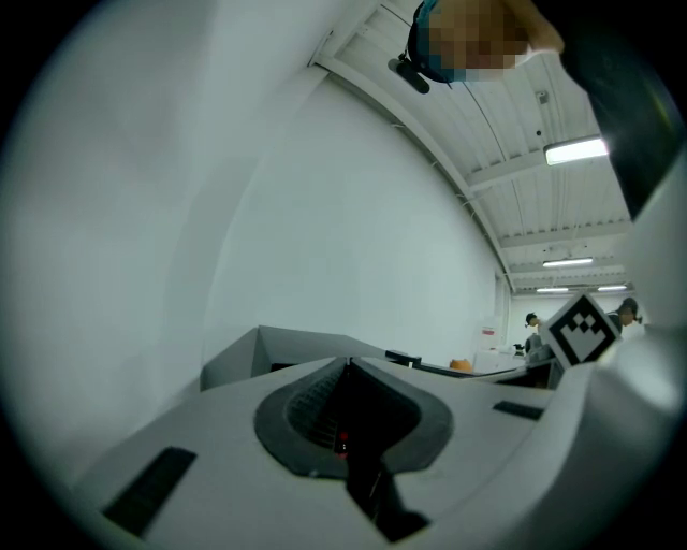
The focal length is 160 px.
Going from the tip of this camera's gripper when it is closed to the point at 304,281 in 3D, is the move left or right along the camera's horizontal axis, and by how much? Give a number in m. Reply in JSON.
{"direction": "left", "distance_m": 0.167}

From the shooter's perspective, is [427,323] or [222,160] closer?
[222,160]

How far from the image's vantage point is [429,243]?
121.6 cm

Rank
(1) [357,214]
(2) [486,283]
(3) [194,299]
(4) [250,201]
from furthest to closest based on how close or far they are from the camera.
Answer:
(2) [486,283]
(1) [357,214]
(4) [250,201]
(3) [194,299]

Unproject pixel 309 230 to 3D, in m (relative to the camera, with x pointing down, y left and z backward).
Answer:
(-0.185, 0.148, -0.661)

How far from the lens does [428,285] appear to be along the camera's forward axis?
3.754ft

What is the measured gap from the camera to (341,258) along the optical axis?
0.738 meters

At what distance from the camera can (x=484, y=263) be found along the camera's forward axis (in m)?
2.276

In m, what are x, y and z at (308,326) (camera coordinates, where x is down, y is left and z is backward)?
(0.206, 0.144, -0.619)

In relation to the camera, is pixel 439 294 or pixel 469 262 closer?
pixel 439 294

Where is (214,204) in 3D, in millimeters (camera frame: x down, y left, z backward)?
(-237, 443, -437)

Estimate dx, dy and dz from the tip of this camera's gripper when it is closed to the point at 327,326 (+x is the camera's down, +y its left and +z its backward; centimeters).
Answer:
(16.6, 7.9, -55.5)

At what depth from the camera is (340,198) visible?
0.770m

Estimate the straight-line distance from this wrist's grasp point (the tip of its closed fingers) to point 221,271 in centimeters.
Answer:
54.2

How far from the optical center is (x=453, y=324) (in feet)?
4.499

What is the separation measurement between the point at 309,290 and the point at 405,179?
1133mm

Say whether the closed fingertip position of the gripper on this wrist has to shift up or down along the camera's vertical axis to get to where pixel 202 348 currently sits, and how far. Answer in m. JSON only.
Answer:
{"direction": "down", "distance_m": 0.183}

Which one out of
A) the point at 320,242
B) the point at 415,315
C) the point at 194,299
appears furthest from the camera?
the point at 415,315

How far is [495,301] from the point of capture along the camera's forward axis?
267.9cm

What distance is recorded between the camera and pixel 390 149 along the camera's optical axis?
1.079 meters

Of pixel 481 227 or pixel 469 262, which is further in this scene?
pixel 481 227

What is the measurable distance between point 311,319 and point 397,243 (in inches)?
27.22

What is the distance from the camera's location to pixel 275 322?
0.548 m

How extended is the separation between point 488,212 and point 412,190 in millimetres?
2136

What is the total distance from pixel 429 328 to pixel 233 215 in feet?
4.467

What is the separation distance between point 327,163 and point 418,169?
1028mm

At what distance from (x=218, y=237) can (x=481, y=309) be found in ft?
9.858
